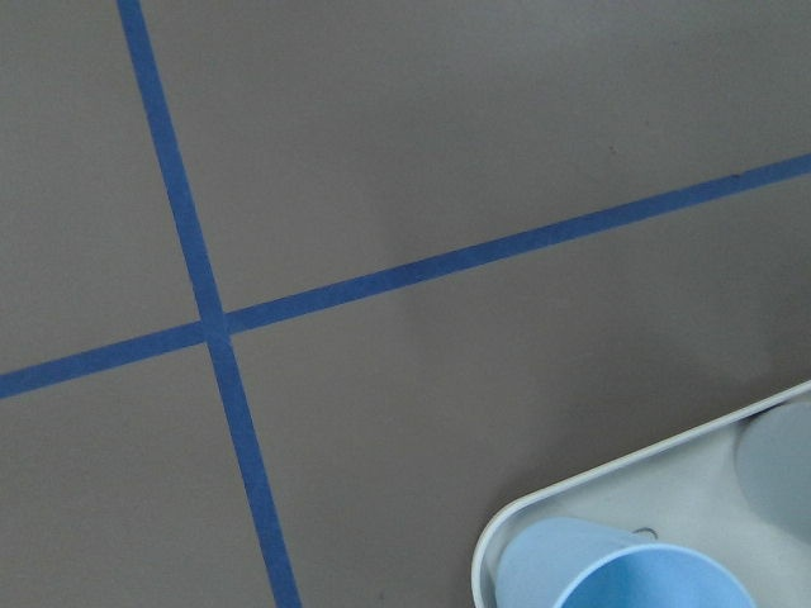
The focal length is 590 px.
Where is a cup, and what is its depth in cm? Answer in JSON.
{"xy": [567, 563], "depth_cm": 21.1}
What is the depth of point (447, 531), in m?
0.259
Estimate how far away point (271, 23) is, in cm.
27.8
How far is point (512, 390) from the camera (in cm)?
27.1
